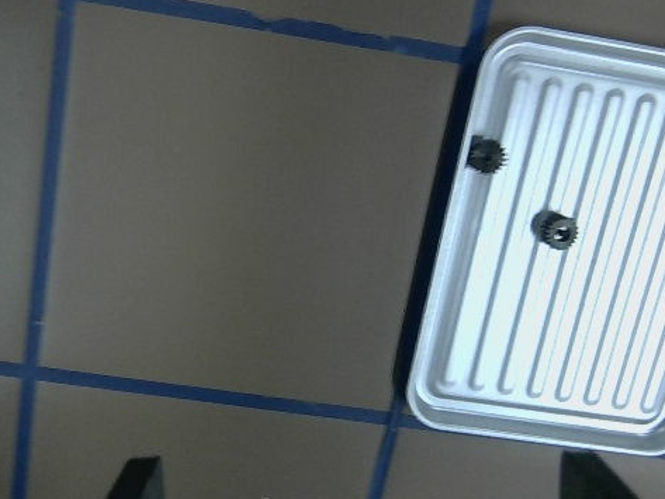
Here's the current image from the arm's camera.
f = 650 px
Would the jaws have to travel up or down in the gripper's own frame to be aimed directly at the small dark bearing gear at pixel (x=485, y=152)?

Up

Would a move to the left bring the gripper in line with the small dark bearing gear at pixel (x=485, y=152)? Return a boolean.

False

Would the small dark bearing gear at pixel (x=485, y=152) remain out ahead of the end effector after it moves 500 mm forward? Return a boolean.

False

